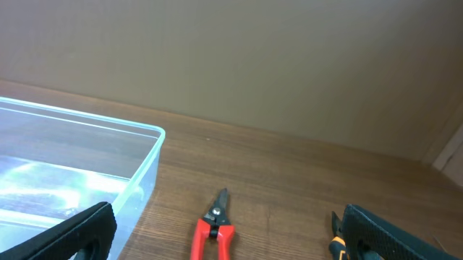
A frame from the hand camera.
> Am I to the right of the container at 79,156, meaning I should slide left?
yes
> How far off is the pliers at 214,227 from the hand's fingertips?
The distance separating the pliers at 214,227 from the fingertips is 23.3 cm.
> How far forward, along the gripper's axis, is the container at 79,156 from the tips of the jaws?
Projected onto the approach axis, the distance from the fingertips to the container at 79,156 comes to 23.6 cm.
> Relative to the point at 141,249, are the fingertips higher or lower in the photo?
The fingertips are higher in the photo.
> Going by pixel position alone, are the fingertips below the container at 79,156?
Yes.
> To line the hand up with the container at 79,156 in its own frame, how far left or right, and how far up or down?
In the gripper frame, pointing the fingers straight at the container at 79,156 calls for a shift of 23.3 cm left and 11.7 cm down.
